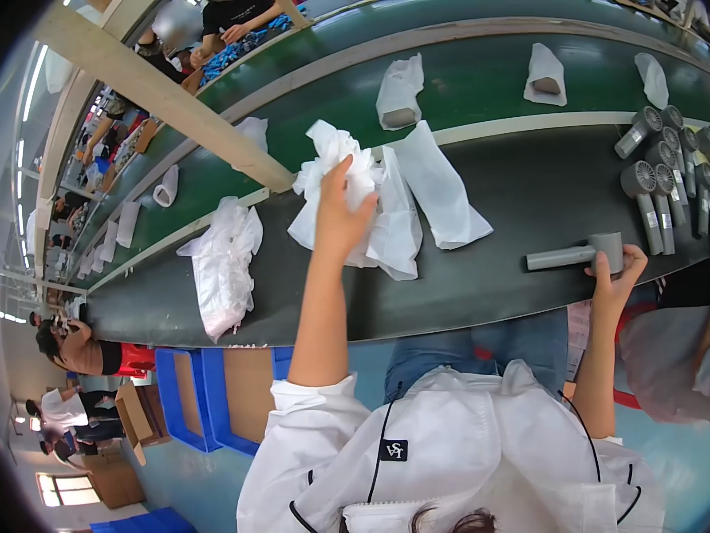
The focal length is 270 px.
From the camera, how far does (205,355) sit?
109.1cm

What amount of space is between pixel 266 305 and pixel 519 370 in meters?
0.49

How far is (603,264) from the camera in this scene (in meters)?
0.25

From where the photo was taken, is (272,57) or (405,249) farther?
(272,57)

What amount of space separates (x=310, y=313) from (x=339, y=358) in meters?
0.08

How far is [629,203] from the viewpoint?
283 mm

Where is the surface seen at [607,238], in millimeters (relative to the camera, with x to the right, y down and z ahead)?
(342, -38, 251)

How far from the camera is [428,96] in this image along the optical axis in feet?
1.47

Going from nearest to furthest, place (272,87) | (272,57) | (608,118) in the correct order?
(608,118)
(272,87)
(272,57)

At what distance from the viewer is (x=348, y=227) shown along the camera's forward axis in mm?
364

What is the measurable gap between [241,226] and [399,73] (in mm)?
453

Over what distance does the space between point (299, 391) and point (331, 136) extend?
369 millimetres

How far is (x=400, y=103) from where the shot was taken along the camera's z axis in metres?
0.41

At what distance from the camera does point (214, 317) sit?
1.714 feet

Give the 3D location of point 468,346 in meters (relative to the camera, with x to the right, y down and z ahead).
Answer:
(0.252, 0.181, 0.560)

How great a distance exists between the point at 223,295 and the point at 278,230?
0.552ft

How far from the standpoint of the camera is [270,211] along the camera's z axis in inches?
21.35

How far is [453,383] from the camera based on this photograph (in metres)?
0.38

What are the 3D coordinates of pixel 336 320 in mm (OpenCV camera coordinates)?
(-26, 73, 367)

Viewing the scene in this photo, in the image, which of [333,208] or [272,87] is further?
[272,87]

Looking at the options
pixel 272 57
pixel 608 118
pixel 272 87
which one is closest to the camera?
pixel 608 118

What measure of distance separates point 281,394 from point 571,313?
1050 millimetres
